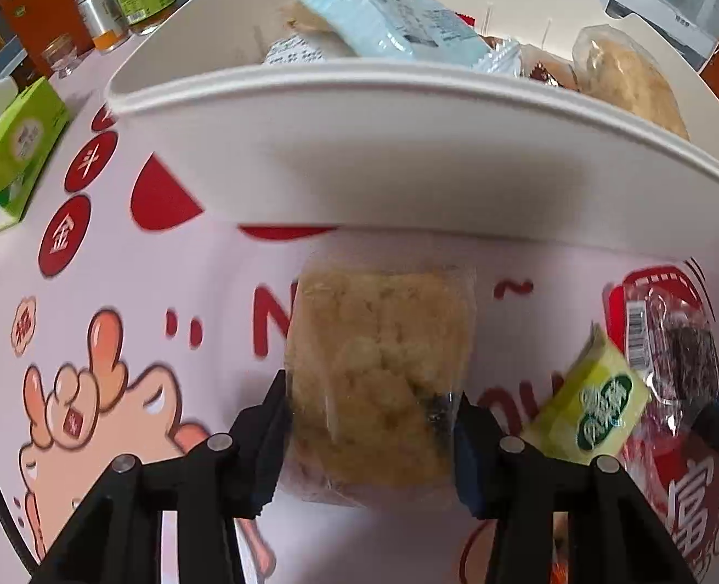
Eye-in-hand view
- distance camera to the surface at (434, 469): 0.087 meters
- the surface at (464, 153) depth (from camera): 0.103 meters
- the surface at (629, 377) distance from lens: 0.102 meters
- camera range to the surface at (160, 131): 0.094 meters
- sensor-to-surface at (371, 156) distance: 0.109 meters
